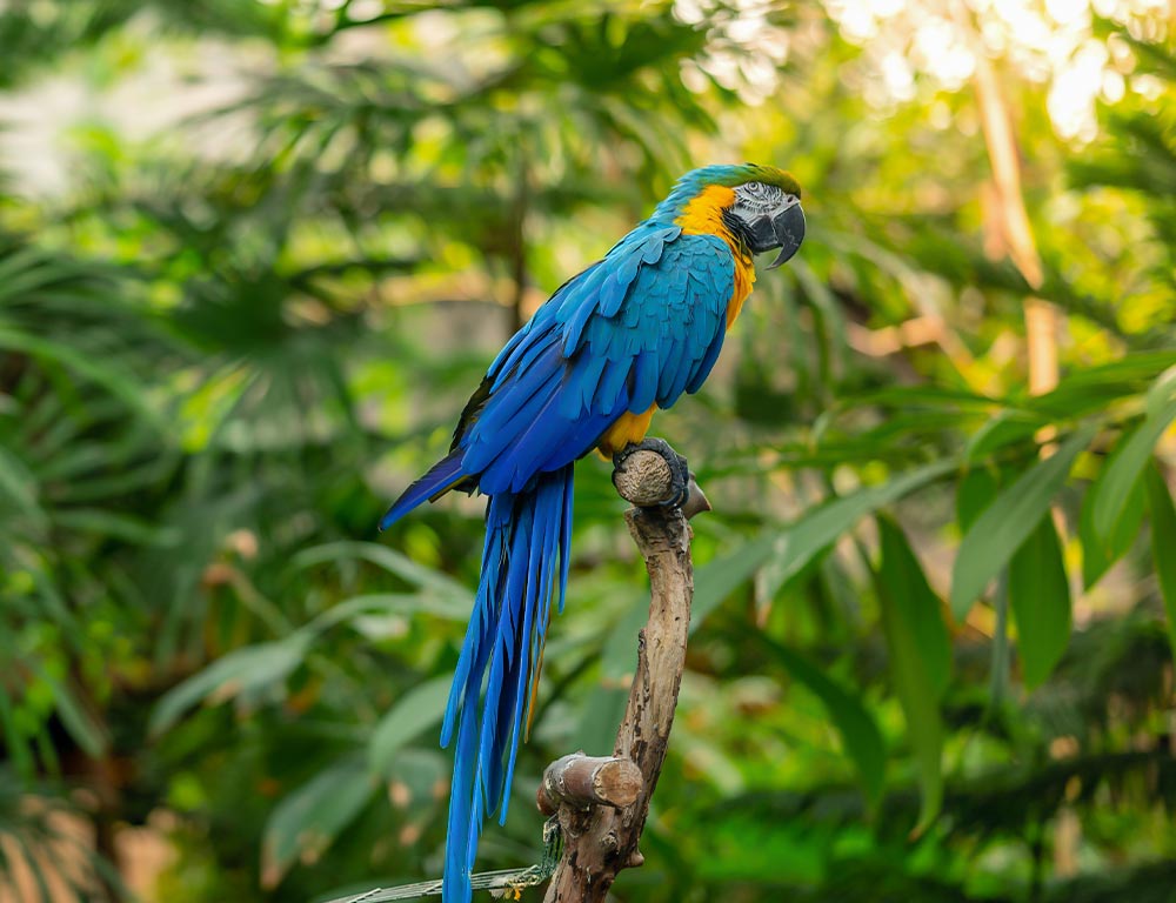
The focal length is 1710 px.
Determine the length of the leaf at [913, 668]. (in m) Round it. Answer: Approx. 0.33 m.
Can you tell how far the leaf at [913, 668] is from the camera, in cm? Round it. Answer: Approx. 188 cm.
